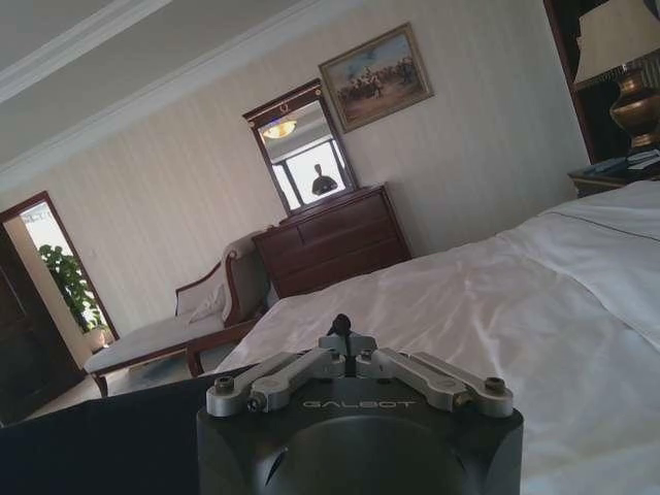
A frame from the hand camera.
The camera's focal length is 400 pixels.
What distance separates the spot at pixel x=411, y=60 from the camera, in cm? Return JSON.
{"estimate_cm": 318.5}
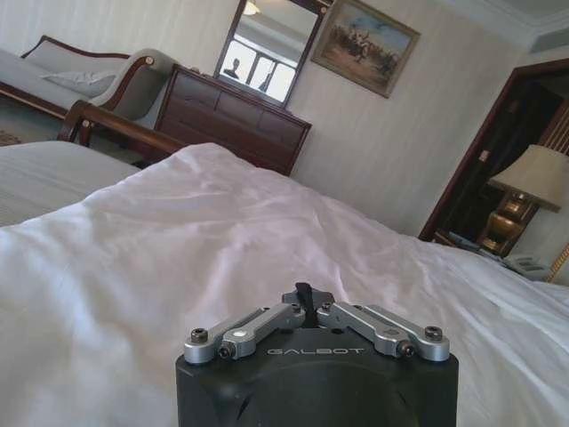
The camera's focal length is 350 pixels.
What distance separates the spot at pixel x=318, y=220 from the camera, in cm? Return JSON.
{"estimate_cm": 97.9}
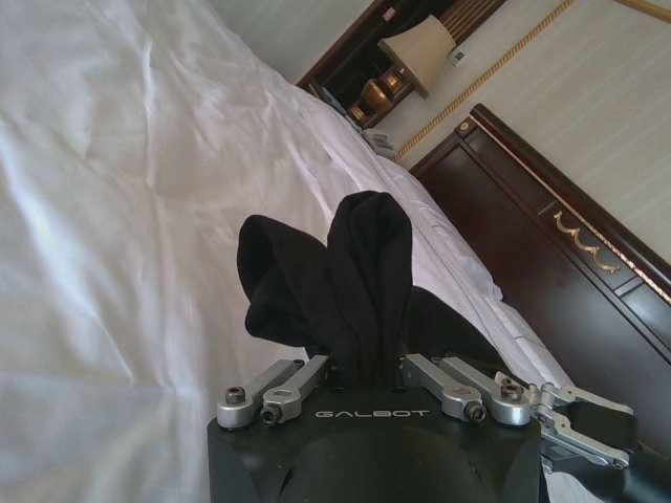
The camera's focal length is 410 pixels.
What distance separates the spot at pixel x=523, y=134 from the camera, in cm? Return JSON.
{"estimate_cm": 203.3}
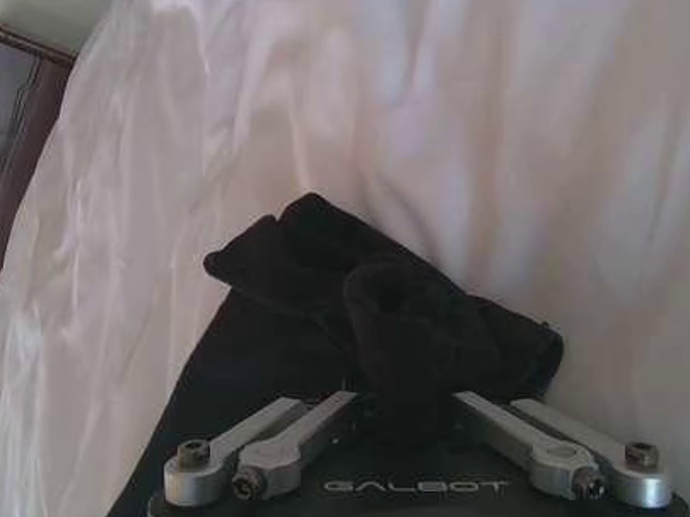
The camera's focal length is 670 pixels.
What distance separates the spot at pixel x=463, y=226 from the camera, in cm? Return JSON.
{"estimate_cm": 19.4}
